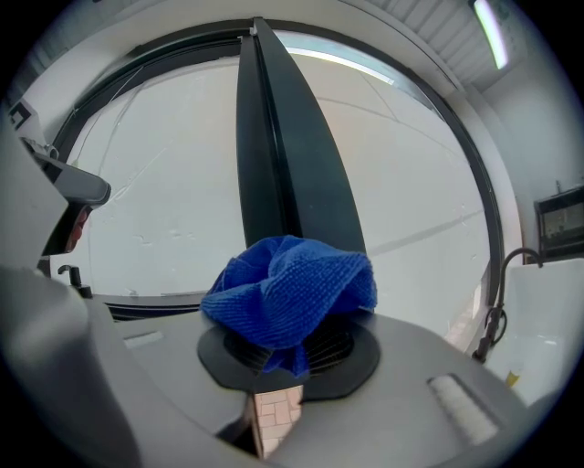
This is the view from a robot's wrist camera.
### Tell me how far into the scene the spot at pixel column 224, row 139 sits, measured from the camera. Roughly is fine. Tell me briefly.
Maybe 22cm.

### What's the distance to the spot at pixel column 278, row 155 from the camera position? Roughly is fine. Tell me briefly.
Approximately 13cm.

### Which one is closer to the lens, the spot at pixel column 412, row 217 or the spot at pixel column 258, row 324, in this image? Reply in plain English.
The spot at pixel column 258, row 324, by the look of it.

### In this photo, does the spot at pixel column 297, row 143 lie less than 7cm from the point the shot was taken from? (Y/N)
N

